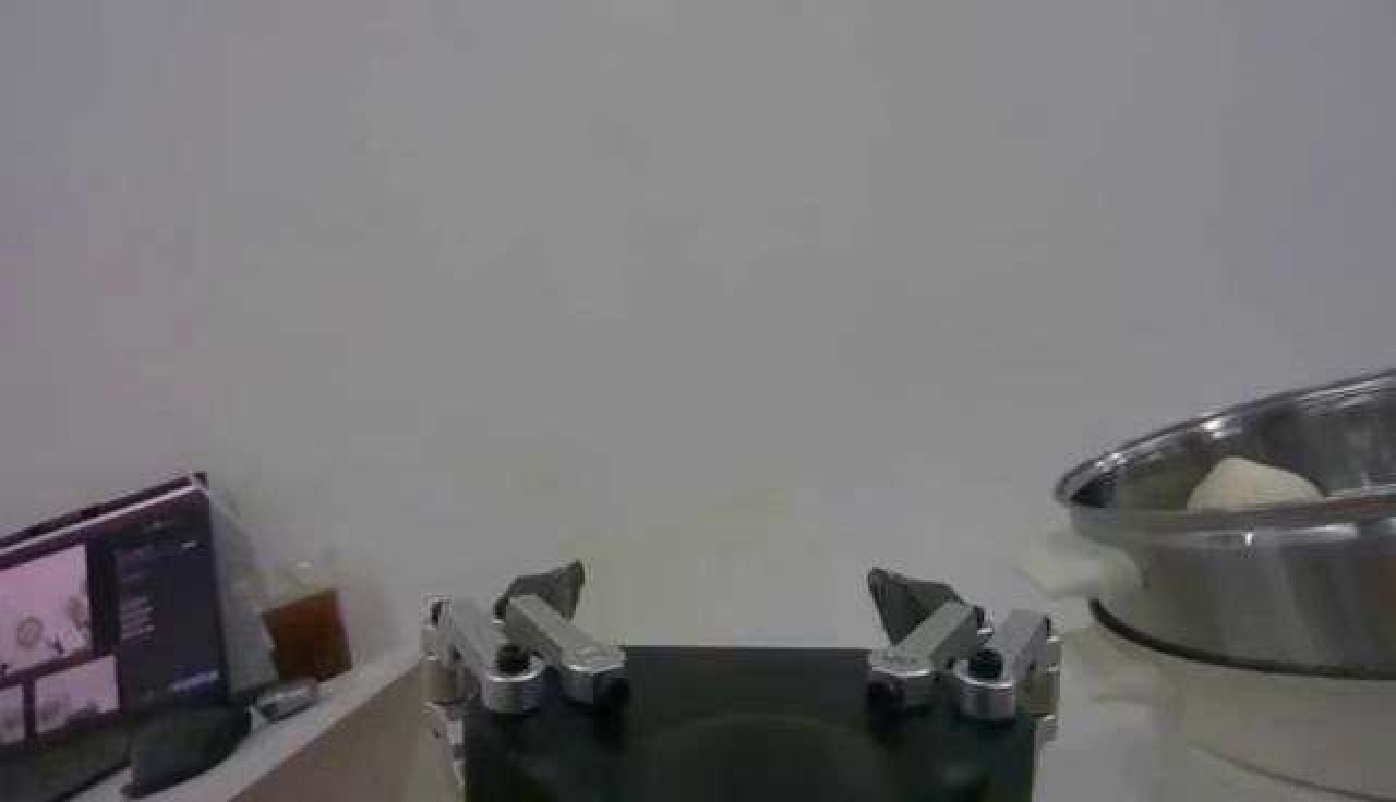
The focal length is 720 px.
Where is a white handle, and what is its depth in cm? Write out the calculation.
Pixel: (1078, 569)
Opposite edges: (1019, 565), (1135, 565)
Apparent size = 1135 - 1019 = 116 px
Real size ~ 6.3 cm
Depth = focal length * real size / apparent size = 720 * 6.3 / 116 = 39.1 cm
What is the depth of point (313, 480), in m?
0.841
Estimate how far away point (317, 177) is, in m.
0.842
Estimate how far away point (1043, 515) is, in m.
0.727
